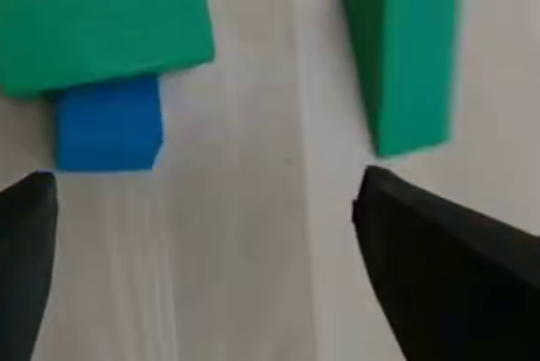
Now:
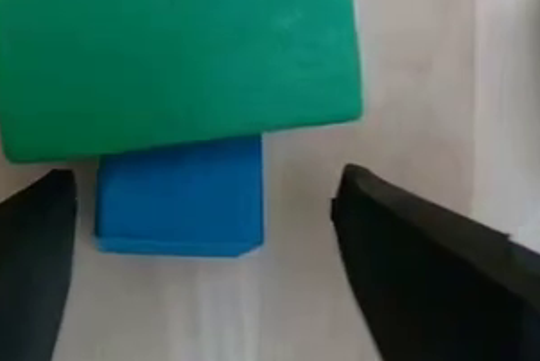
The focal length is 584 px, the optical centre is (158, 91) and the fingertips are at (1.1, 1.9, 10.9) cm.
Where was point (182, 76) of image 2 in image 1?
[105, 37]
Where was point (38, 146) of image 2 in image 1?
[21, 83]
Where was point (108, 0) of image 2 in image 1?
out of view
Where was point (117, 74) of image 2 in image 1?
[67, 37]
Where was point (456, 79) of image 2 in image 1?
[284, 45]
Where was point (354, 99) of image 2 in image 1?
[209, 49]
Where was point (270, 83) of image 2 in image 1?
[157, 40]
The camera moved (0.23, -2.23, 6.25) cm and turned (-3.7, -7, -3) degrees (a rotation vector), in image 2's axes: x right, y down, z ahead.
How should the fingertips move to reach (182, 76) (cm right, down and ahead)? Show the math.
Match in image 1: (105, 37)
Lens distortion: small
Without the rotation = (105, 37) rotated by (3.7, 7, 3) degrees = (180, -2)
Disparity in y = -2 - 76 = -78 px
Pixels from centre = -2 - 91 = -93 px
Depth = (focal length * move down - pixels from centre * move ahead) / disparity = (584 * (-2.23) - (-93) * 6.25) / (-78) = (-1302.32 - (-581.25)) / (-78) = -721.07 / (-78) = 9.2 cm
Right of the camera = (x - centre x) * depth / focal length = (182 - 158) * 9.2 / 584 = 0.4 cm
Down from the camera = (y - centre y) * depth / focal length = (76 - 91) * 9.2 / 584 = -0.2 cm
From the fingertips = (right, down, depth) - fingertips = (0.4, -0.2, 9.2) - (1.1, 1.9, 10.9) = (-0.7, -2.1, -1.7) cm
Is that point where the fingertips would close? no
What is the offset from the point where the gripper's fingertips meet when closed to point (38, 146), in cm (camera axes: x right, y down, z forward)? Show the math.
Match in image 1: (21, 83)
Lens distortion: small
Without the rotation = (21, 83) rotated by (3.7, 7, 3) degrees = (96, 41)
Disparity in y = 41 - 146 = -105 px
Pixels from centre = 41 - 91 = -50 px
Depth = (focal length * move down - pixels from centre * move ahead) / disparity = (584 * (-2.23) - (-50) * 6.25) / (-105) = (-1302.32 - (-312.5)) / (-105) = -989.82 / (-105) = 9.4 cm
Right of the camera = (x - centre x) * depth / focal length = (38 - 158) * 9.4 / 584 = -1.9 cm
Down from the camera = (y - centre y) * depth / focal length = (146 - 91) * 9.4 / 584 = 0.9 cm
From the fingertips = (right, down, depth) - fingertips = (-1.9, 0.9, 9.4) - (1.1, 1.9, 10.9) = (-3.0, -1.0, -1.5) cm
Is that point where the fingertips would close? maybe
